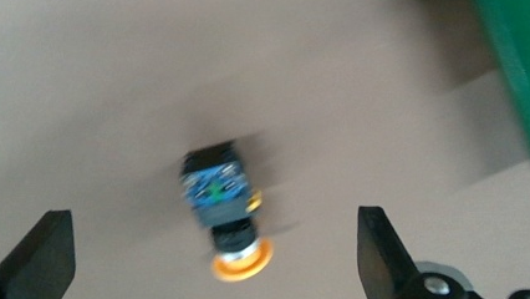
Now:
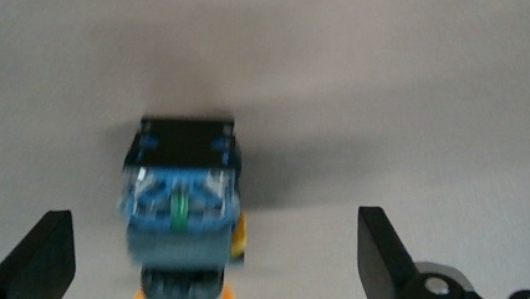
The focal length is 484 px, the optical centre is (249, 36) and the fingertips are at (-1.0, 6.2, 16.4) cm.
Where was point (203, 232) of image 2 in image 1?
[230, 198]
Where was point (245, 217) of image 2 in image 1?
[261, 194]
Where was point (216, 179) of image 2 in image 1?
[229, 168]
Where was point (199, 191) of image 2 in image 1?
[221, 176]
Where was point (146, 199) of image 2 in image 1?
[196, 190]
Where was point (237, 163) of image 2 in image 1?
[238, 159]
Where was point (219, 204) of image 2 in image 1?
[233, 181]
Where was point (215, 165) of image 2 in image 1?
[227, 161]
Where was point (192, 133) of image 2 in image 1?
[212, 151]
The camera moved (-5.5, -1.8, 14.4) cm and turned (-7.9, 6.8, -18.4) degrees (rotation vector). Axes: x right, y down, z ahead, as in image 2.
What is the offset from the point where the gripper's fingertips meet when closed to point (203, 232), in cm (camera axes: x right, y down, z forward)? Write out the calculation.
Match in image 1: (230, 198)
Lens distortion: small
Corrected for the turn = (230, 198) rotated by (7.9, -6.8, 18.4) degrees = (135, 107)
Disparity in y = 107 - 232 = -125 px
Pixels from centre = 107 - 36 = 71 px
Depth = (focal length * move down - pixels from centre * move ahead) / disparity = (484 * (-1.8) - 71 * 14.4) / (-125) = (-871.2 - 1022.4) / (-125) = -1893.6 / (-125) = 15.1 cm
Right of the camera = (x - centre x) * depth / focal length = (203 - 249) * 15.1 / 484 = -1.4 cm
Down from the camera = (y - centre y) * depth / focal length = (232 - 36) * 15.1 / 484 = 6.1 cm
From the fingertips = (right, down, depth) - fingertips = (-1.4, 6.1, 15.1) - (-1.0, 6.2, 16.4) = (-0.4, -0.1, -1.3) cm
If I closed now, would that point be between the fingertips? yes
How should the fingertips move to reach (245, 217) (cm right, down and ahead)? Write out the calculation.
Match in image 1: (261, 194)
Lens distortion: small
Corrected for the turn = (261, 194) rotated by (7.9, -6.8, 18.4) degrees = (166, 112)
Disparity in y = 112 - 217 = -105 px
Pixels from centre = 112 - 36 = 76 px
Depth = (focal length * move down - pixels from centre * move ahead) / disparity = (484 * (-1.8) - 76 * 14.4) / (-105) = (-871.2 - 1094.4) / (-105) = -1965.6 / (-105) = 18.7 cm
Right of the camera = (x - centre x) * depth / focal length = (245 - 249) * 18.7 / 484 = -0.2 cm
Down from the camera = (y - centre y) * depth / focal length = (217 - 36) * 18.7 / 484 = 7.0 cm
From the fingertips = (right, down, depth) - fingertips = (-0.2, 7.0, 18.7) - (-1.0, 6.2, 16.4) = (0.8, 0.8, 2.3) cm
If I closed now, would that point be between the fingertips? no
